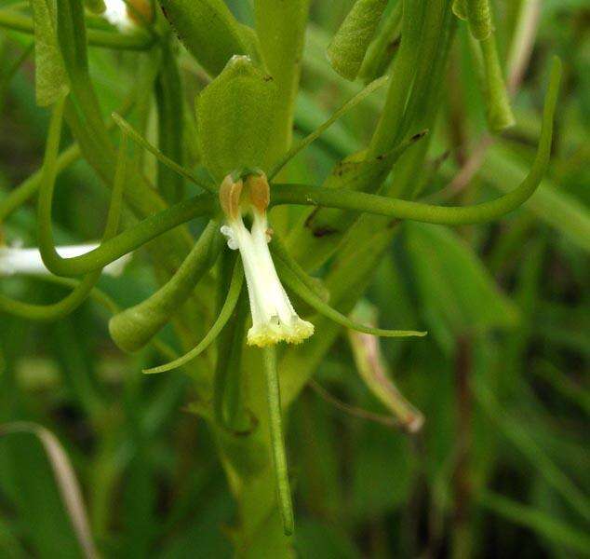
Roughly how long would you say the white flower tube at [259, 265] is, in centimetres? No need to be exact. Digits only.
1

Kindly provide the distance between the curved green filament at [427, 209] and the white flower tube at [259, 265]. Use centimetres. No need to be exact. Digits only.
1

